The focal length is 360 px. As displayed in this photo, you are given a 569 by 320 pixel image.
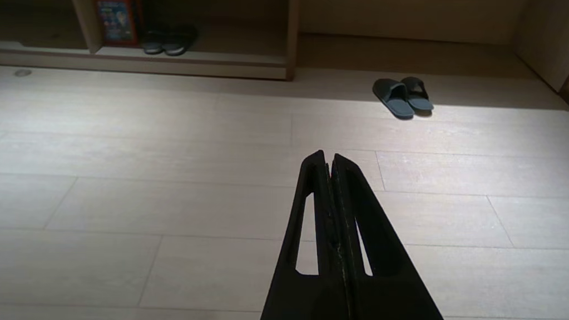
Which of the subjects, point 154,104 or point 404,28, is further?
point 404,28

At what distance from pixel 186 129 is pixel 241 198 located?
0.392 metres

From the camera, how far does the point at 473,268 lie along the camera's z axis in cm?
85.0

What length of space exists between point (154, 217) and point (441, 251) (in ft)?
2.467

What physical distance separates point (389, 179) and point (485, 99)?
72.8 centimetres

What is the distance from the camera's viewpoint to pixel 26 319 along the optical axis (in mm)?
736

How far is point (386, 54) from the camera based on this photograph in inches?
70.23

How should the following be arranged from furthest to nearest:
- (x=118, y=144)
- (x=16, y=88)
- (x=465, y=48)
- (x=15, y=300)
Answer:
(x=465, y=48) → (x=16, y=88) → (x=118, y=144) → (x=15, y=300)

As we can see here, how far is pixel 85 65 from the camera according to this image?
5.049 ft

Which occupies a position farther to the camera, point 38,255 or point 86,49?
point 86,49

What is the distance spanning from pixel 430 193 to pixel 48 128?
4.139 ft

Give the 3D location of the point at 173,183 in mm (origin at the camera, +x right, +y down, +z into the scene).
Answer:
(-321, 68, 1057)

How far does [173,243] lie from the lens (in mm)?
892

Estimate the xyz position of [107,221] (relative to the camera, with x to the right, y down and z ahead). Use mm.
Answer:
(-457, 161, 936)

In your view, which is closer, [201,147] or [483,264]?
[483,264]

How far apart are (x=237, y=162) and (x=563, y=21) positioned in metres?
1.543

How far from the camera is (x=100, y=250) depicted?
0.870m

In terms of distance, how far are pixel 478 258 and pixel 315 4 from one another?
146.7 centimetres

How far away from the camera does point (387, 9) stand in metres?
1.844

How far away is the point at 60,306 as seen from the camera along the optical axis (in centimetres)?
75.9

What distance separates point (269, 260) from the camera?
2.775ft

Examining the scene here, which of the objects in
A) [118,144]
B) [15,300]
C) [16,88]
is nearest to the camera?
[15,300]

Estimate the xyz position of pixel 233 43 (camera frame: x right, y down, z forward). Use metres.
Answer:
(-0.224, -0.519, 1.640)
